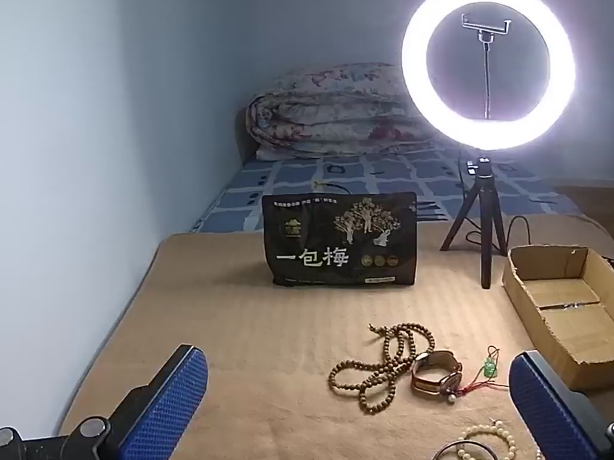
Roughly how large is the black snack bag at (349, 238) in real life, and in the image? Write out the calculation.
Real size ≈ 23.3 cm
Endpoints: (264, 239), (416, 238)
Size in pixels = √((416 − 264)² + (239 − 238)²) = 152 px
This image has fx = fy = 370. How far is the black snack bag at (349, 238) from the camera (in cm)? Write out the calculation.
Distance = focal length × real size ÷ size in pixels = 370 × 23.3 ÷ 152 = 56.7 cm
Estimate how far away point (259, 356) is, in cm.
44.7
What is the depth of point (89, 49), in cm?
39.3
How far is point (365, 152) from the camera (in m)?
1.295
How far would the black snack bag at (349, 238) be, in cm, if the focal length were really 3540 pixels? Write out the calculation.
Distance = focal length × real size ÷ size in pixels = 3540 × 23.3 ÷ 152 = 542.6 cm
